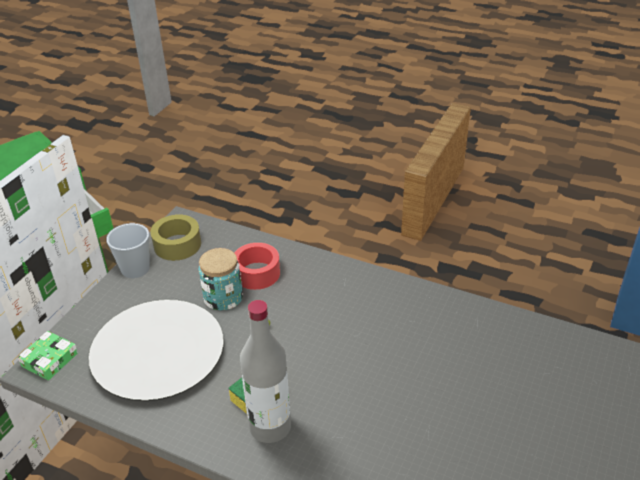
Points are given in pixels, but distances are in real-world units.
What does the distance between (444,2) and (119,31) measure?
1959 mm

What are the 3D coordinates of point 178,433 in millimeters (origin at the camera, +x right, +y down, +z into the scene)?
(-254, 348, 1361)

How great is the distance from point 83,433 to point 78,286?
0.46 metres

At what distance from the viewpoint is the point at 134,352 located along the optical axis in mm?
1507

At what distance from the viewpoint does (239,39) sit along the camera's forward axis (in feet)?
14.11

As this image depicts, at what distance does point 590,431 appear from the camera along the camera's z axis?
4.409 feet

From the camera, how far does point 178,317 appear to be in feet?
5.16

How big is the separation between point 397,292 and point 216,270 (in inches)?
15.41

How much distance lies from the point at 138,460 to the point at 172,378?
2.770ft

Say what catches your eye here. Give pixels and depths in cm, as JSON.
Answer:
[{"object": "box", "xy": [48, 355], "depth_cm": 147.4}, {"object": "bottle", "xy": [265, 379], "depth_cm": 123.1}]

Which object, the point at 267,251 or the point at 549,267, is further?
the point at 549,267

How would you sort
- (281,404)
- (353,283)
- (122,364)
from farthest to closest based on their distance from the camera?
1. (353,283)
2. (122,364)
3. (281,404)

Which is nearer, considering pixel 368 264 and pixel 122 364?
pixel 122 364

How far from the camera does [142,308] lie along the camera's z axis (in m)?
1.58

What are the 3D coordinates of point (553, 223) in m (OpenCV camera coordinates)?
(0.913, -0.065, 2.961)

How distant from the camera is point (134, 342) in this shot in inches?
60.16

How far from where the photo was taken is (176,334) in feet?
5.06

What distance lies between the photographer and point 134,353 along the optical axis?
150.5cm
